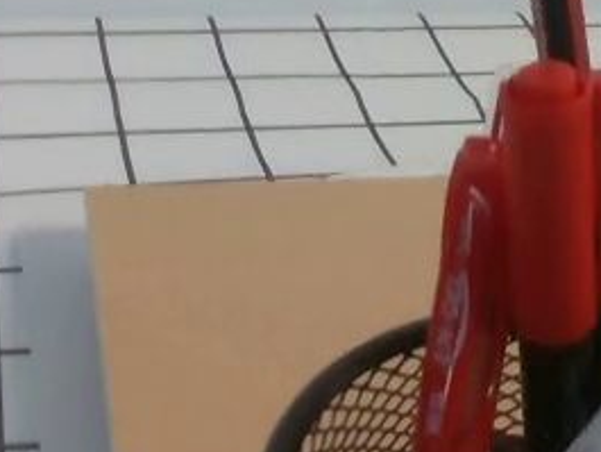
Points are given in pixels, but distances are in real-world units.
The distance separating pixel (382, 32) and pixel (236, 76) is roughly 78 millimetres.
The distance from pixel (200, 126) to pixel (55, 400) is 159 millimetres.
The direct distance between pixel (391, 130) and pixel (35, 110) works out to 135 millimetres.
